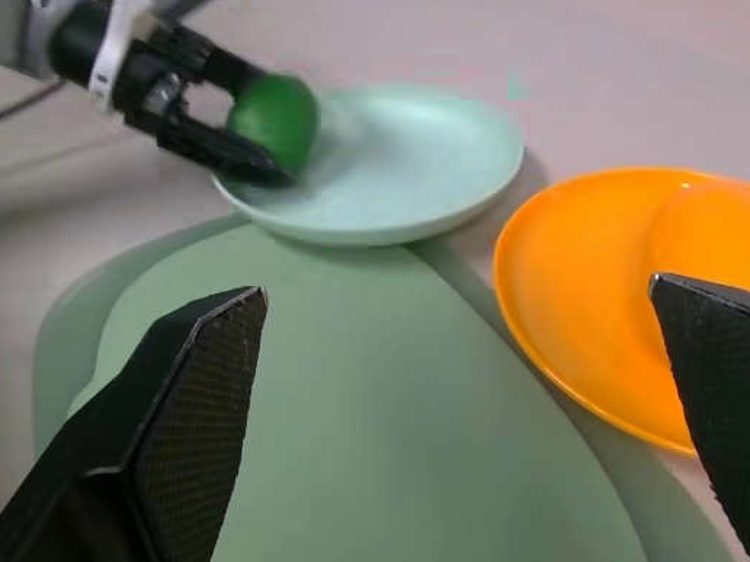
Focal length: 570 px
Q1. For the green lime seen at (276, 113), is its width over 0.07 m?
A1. No

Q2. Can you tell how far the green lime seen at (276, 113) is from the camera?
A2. About 0.336 m

